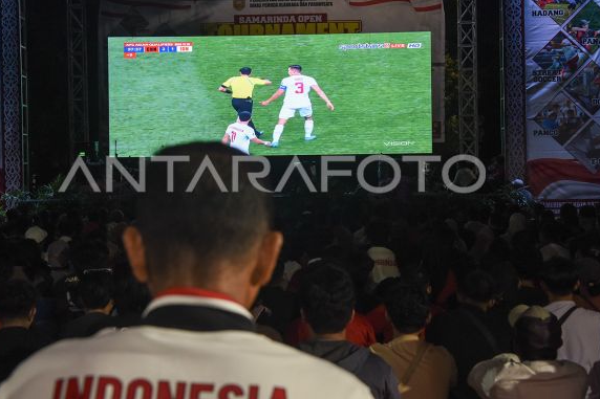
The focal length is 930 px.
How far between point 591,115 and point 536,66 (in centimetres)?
113

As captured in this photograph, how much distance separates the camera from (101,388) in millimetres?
1247

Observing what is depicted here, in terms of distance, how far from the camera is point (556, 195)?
14.5 metres

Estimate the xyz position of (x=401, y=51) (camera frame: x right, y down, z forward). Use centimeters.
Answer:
(164, -239, 1506)

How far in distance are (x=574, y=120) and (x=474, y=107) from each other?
5.18 ft

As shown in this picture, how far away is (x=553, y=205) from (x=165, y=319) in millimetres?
13868

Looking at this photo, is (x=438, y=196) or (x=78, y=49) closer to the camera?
(x=438, y=196)

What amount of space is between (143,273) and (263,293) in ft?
10.9

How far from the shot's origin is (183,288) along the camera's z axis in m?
1.39

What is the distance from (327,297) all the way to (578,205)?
39.3 feet

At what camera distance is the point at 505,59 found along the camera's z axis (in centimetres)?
1473

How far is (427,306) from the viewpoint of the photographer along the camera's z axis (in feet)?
11.9

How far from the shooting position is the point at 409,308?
357 cm

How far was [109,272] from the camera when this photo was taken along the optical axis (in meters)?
4.05

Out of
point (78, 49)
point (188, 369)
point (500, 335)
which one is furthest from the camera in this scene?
point (78, 49)

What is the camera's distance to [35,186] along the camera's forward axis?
15.0m

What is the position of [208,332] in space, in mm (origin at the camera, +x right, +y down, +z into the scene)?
(-129, 187, 1297)

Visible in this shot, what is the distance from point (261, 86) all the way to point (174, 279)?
13.8 meters

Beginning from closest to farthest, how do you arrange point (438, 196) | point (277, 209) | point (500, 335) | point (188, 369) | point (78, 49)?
point (188, 369)
point (500, 335)
point (277, 209)
point (438, 196)
point (78, 49)

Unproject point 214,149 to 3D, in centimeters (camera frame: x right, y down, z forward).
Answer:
(-14, -8, 153)

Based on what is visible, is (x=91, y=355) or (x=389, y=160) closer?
(x=91, y=355)

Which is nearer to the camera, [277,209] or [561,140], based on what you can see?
[277,209]

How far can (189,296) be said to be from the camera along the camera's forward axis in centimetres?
137
